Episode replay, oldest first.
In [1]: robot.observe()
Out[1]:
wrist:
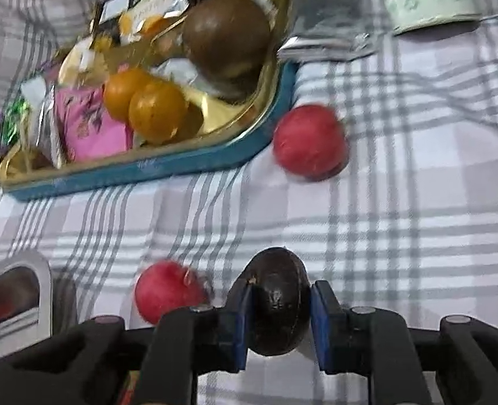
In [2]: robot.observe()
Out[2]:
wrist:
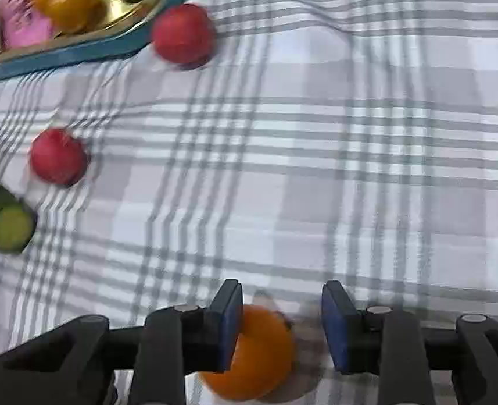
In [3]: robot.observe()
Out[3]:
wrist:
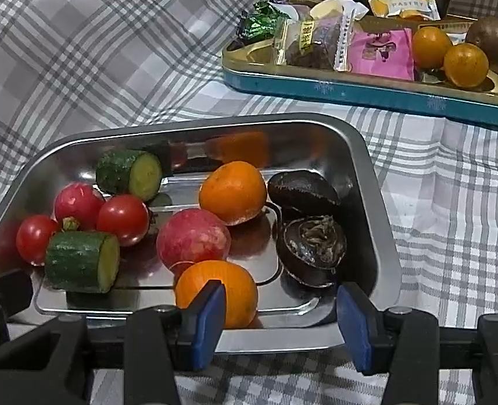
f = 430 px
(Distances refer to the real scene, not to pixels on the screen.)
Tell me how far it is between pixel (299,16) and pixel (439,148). 8.7 inches
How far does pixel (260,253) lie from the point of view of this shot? 10.2 inches
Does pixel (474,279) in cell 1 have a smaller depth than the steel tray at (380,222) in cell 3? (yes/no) yes
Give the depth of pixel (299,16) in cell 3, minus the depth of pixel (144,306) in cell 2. 8.3 inches
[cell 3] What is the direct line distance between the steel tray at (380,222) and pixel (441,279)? 2.0 inches
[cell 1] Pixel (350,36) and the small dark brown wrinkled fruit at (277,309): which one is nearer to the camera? the small dark brown wrinkled fruit at (277,309)
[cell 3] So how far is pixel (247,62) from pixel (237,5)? 5.5 inches
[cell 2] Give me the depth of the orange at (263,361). 6.2 inches
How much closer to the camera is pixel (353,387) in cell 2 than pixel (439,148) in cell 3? 5.2 inches
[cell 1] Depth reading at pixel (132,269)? 10.5 inches
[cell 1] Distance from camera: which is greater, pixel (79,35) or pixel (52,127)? pixel (79,35)
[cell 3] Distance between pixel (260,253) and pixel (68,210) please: 4.9 inches
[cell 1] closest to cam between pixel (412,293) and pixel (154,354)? pixel (154,354)
